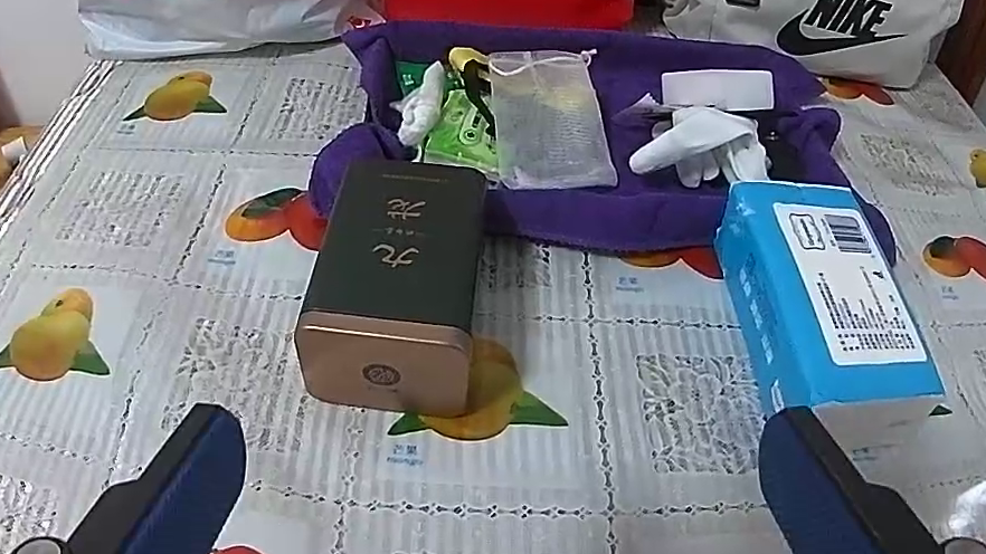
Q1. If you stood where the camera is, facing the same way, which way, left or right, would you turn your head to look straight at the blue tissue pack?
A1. right

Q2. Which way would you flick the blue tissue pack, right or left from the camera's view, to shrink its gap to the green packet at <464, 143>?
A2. left

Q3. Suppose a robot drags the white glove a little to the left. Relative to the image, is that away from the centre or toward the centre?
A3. toward the centre

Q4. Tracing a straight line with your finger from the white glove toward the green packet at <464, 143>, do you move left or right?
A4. left

